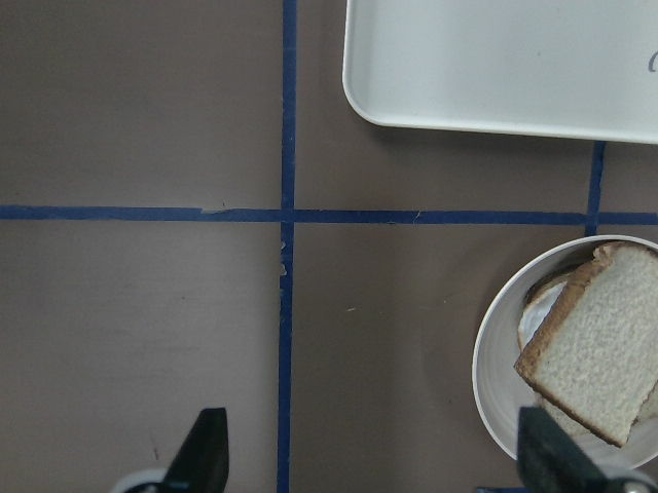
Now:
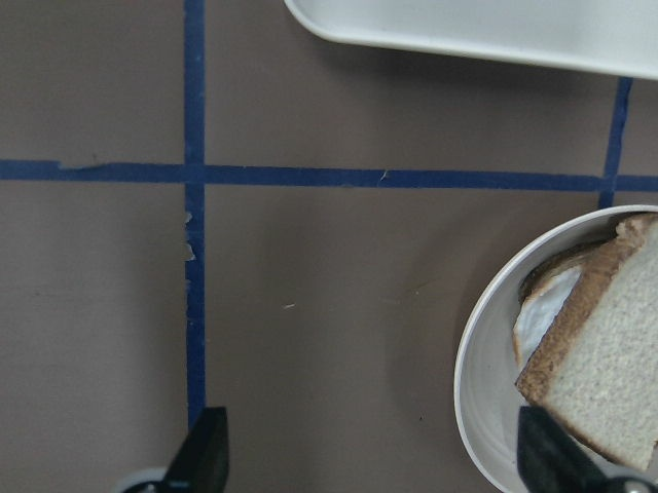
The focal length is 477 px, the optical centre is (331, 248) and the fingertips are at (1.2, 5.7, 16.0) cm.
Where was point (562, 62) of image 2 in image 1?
[549, 131]
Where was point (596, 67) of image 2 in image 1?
[575, 134]
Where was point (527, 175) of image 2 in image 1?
[527, 213]
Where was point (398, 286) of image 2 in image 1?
[430, 296]
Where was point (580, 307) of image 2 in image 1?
[561, 310]
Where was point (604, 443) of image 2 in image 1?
[585, 416]
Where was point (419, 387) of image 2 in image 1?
[447, 375]
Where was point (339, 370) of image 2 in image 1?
[388, 360]
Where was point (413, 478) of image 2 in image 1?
[445, 448]
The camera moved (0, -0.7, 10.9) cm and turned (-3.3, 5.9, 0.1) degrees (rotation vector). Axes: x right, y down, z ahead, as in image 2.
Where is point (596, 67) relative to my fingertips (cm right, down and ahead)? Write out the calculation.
Match in image 1: (575, 134)
Lens distortion: small
Without the rotation = (575, 134) rotated by (3.3, -5.9, -0.1) degrees = (519, 110)
Shift in x = 519 - 596 = -77 px
Pixels from centre = 519 - 331 = 188 px
Depth = (focal length · move right - pixels from centre · move ahead) / shift = (477 · 0 - 188 · 10.9) / (-77) = (0 - 2049.2) / (-77) = -2049.2 / (-77) = 26.6 cm
Right of the camera = (x - centre x) · depth / focal length = (596 - 331) · 26.6 / 477 = 14.8 cm
Down from the camera = (y - centre y) · depth / focal length = (67 - 248) · 26.6 / 477 = -10.1 cm
Offset = (right, down, depth) - fingertips = (14.8, -10.1, 26.6) - (1.2, 5.7, 16.0) = (13.6, -15.8, 10.6) cm
Between the fingers? no
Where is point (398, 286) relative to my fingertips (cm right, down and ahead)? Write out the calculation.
Match in image 1: (430, 296)
Lens distortion: small
Without the rotation = (430, 296) rotated by (3.3, -5.9, -0.1) degrees = (379, 268)
Shift in x = 379 - 398 = -19 px
Pixels from centre = 379 - 331 = 48 px
Depth = (focal length · move right - pixels from centre · move ahead) / shift = (477 · 0 - 48 · 10.9) / (-19) = (0 - 523.2) / (-19) = -523.2 / (-19) = 27.5 cm
Right of the camera = (x - centre x) · depth / focal length = (398 - 331) · 27.5 / 477 = 3.9 cm
Down from the camera = (y - centre y) · depth / focal length = (286 - 248) · 27.5 / 477 = 2.2 cm
Offset = (right, down, depth) - fingertips = (3.9, 2.2, 27.5) - (1.2, 5.7, 16.0) = (2.7, -3.5, 11.5) cm
Between the fingers? no
